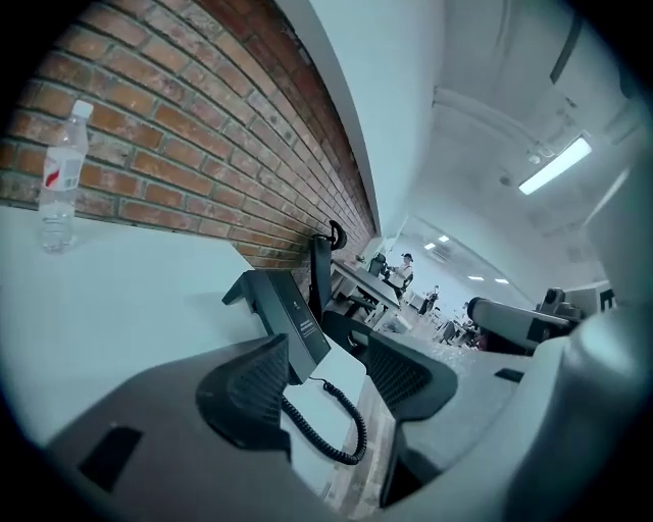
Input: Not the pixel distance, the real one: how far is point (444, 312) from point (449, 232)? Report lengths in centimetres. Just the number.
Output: 361.6
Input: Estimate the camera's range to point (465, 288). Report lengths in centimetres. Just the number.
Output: 418.2
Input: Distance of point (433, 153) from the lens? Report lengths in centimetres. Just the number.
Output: 210.6
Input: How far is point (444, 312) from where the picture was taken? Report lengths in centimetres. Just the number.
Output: 447.5
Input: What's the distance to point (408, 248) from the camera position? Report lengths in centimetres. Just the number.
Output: 492.2
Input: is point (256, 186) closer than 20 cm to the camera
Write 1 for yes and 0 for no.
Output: 0
